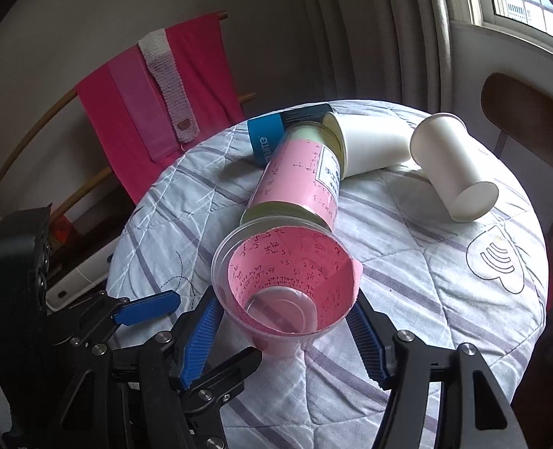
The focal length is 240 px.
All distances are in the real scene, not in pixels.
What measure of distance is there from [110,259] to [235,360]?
1421mm

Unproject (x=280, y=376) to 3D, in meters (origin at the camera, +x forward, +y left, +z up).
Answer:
(0.125, -0.002, -0.094)

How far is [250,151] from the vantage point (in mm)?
344

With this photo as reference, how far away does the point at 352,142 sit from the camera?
19.9 centimetres

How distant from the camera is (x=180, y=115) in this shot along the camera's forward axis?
0.907 m

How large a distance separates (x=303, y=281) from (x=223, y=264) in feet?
0.189

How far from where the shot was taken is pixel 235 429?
0.102 m

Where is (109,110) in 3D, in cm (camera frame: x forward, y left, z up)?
(76.0, 74.8, 51.3)

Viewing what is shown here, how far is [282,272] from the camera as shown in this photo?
0.145m

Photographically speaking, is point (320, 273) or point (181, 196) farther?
point (181, 196)

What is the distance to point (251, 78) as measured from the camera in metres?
1.177

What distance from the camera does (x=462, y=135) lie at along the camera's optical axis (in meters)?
0.151

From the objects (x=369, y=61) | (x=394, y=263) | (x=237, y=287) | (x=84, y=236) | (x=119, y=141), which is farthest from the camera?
(x=84, y=236)

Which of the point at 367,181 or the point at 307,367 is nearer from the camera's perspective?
the point at 307,367

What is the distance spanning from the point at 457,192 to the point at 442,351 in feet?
0.430

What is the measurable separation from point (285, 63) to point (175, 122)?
76.5cm

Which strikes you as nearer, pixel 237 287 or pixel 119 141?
pixel 237 287

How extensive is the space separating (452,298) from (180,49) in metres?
1.161

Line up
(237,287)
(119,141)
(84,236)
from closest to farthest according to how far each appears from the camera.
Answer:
(237,287) < (119,141) < (84,236)

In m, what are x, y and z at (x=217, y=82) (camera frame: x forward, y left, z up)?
(0.903, 0.271, 0.642)

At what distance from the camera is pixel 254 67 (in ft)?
3.744

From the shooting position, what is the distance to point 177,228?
258 mm

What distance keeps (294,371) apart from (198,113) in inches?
42.24
